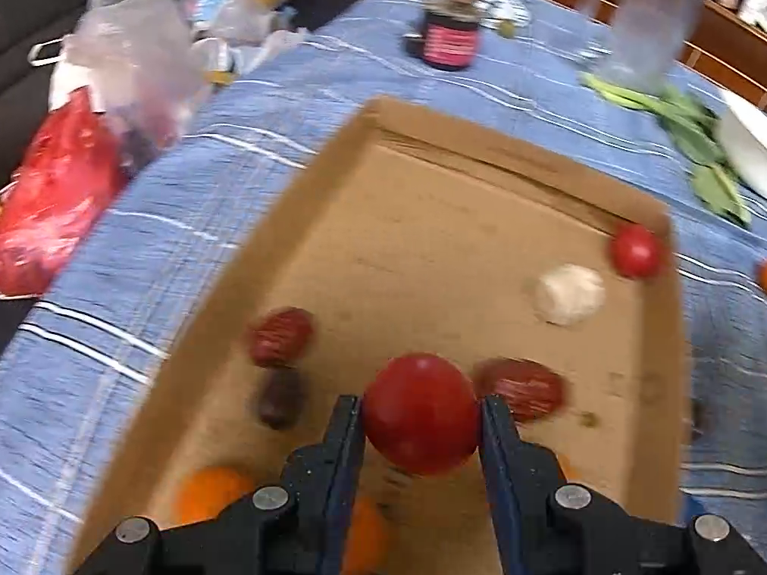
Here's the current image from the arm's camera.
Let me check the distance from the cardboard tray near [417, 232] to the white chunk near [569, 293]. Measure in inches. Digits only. 4
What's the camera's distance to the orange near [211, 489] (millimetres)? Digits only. 140
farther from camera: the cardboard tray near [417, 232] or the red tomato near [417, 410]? cardboard tray
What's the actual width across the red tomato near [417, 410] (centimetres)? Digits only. 3
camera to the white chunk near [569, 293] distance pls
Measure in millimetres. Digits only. 223
